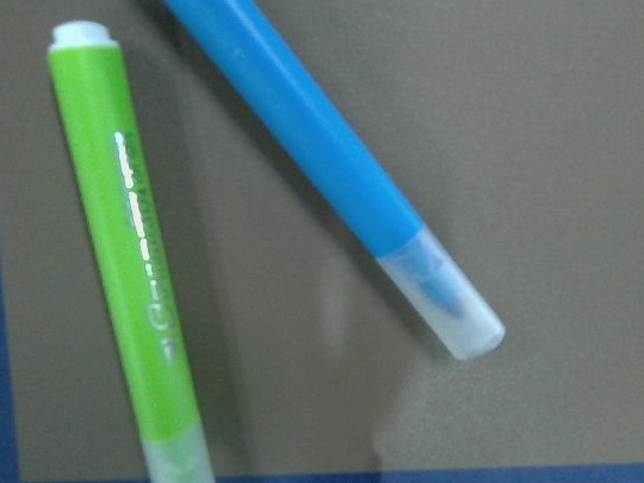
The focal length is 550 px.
Which is farther away in this picture, the point at 445,414 or the point at 80,80? Answer in a sentence.

That's the point at 445,414.

Between the point at 125,155 and the point at 301,407, which is at greater depth? Answer in a sentence.

The point at 301,407 is further.

